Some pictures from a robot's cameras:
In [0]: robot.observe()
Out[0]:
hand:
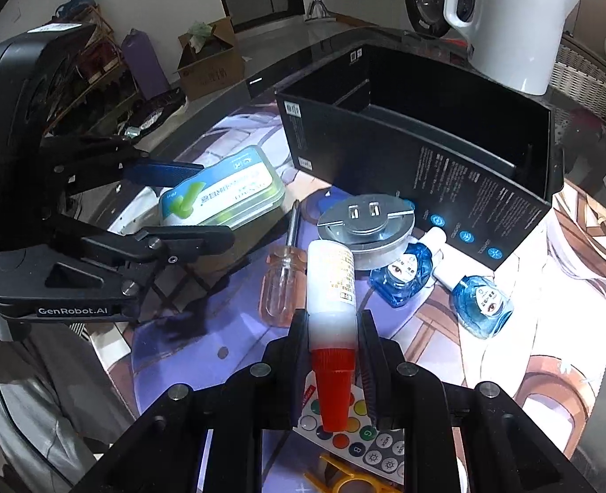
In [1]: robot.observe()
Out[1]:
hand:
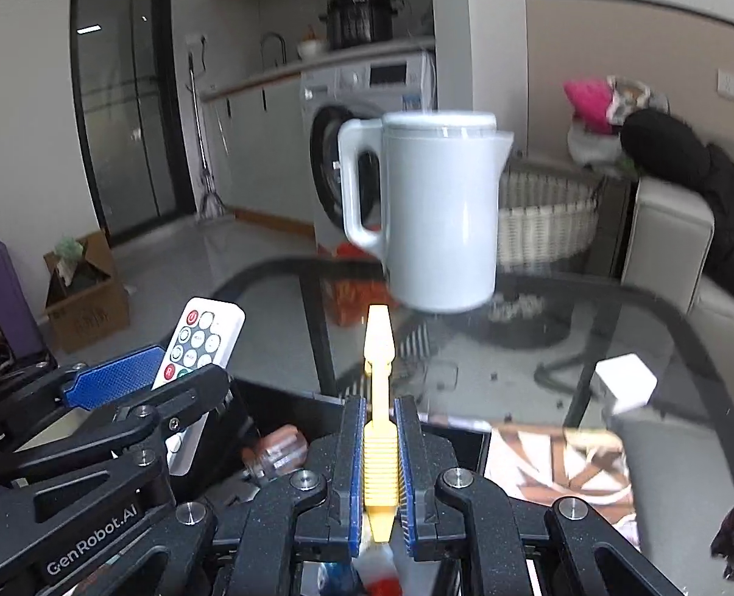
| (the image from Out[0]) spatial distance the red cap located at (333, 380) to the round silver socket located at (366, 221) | 9.1 centimeters |
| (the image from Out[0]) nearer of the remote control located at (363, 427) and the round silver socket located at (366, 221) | the remote control |
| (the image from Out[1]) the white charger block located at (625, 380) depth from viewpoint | 27.8 centimeters |
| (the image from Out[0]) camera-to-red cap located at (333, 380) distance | 10.3 centimeters |
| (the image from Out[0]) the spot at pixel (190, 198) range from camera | 15.7 centimeters |
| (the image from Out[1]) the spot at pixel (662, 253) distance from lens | 59.4 centimeters |
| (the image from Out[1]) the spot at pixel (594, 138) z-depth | 94.8 centimeters |
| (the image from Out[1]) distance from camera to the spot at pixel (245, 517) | 6.9 centimeters |
